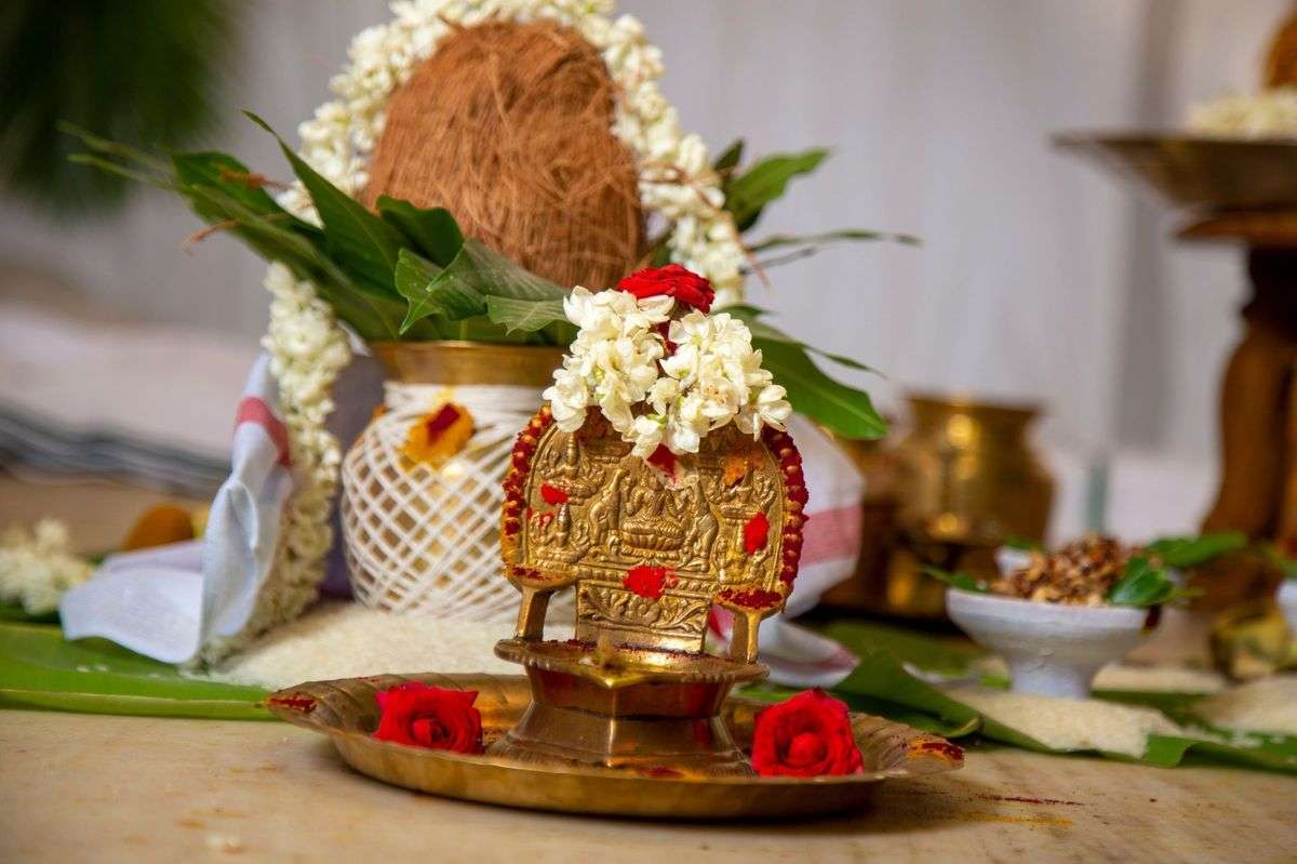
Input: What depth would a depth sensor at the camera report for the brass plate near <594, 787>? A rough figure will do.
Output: 76 centimeters.
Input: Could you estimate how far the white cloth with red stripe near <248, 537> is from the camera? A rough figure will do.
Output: 98 centimeters.
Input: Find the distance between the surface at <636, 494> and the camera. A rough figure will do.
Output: 85 centimeters.
